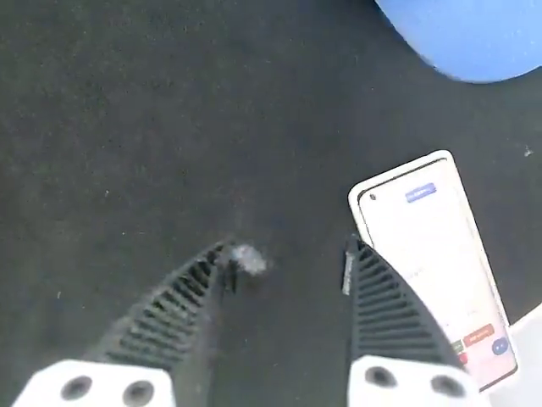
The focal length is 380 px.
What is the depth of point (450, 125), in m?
0.261
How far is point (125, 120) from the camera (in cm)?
22.2
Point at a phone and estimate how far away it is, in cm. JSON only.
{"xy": [411, 211], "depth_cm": 25.3}
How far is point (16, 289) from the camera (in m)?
0.210
